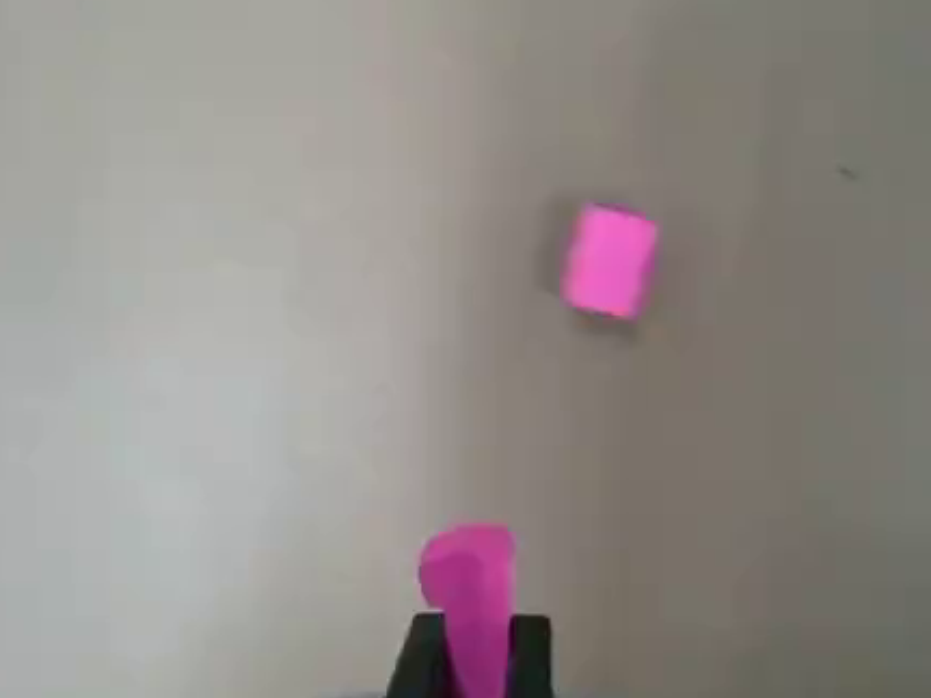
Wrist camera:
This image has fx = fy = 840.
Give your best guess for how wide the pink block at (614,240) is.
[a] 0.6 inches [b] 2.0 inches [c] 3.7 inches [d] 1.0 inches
d

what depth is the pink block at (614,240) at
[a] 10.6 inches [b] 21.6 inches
a

